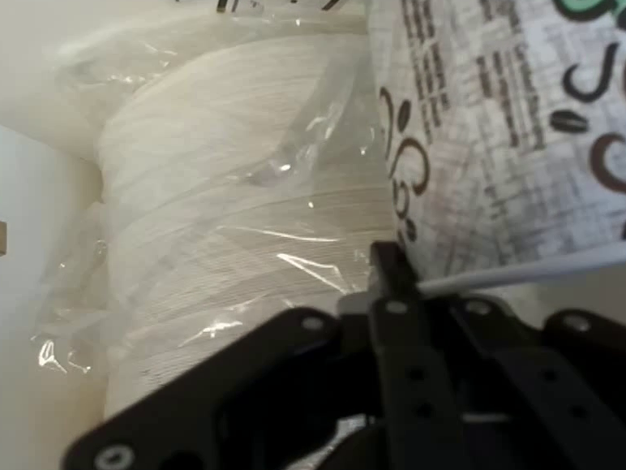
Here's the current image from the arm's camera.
Measured from the camera, the closer of point (366, 337) and point (295, 109) is point (366, 337).
Behind point (298, 349), at a greater camera distance, sits point (315, 40), by 15.4 centimetres.
The photo places point (358, 224) at a depth of 22.9 centimetres.
A straight line from point (126, 40) to point (295, 109) would be 8.5 centimetres long.
The distance between the lens and point (126, 40) is 26.3 centimetres.
Point (358, 224) and point (315, 40) sit about 9.2 centimetres from each other.
